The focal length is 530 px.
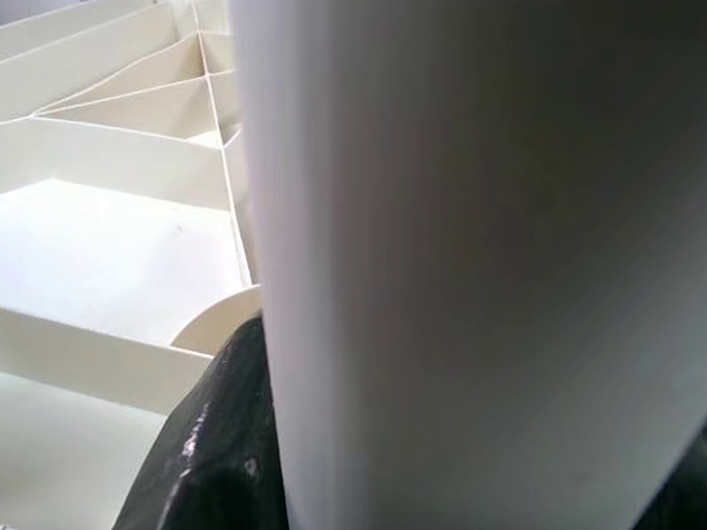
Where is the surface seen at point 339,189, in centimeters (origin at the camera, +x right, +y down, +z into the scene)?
(-0.1, -0.7, 4.9)

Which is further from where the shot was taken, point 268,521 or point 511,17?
point 268,521

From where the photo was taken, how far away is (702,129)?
0.041 metres

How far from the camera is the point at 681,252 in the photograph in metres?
0.047

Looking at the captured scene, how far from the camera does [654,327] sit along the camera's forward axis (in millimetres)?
52

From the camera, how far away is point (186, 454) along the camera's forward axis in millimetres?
58

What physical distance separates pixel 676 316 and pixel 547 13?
3.3cm

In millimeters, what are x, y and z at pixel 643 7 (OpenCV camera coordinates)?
(21, -19, 37)

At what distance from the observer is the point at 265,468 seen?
2.33 inches

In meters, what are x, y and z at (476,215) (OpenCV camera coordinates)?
(0.011, -0.004, 0.046)

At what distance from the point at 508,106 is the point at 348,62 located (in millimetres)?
14

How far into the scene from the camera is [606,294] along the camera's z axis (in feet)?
0.162

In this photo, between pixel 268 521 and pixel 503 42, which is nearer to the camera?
pixel 503 42

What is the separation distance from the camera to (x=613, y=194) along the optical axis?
0.144ft

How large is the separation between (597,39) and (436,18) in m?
0.012

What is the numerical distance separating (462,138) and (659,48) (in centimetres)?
1.6

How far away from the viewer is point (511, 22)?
0.038 m

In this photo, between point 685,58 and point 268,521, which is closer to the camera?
point 685,58

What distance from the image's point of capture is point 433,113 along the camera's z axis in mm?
43
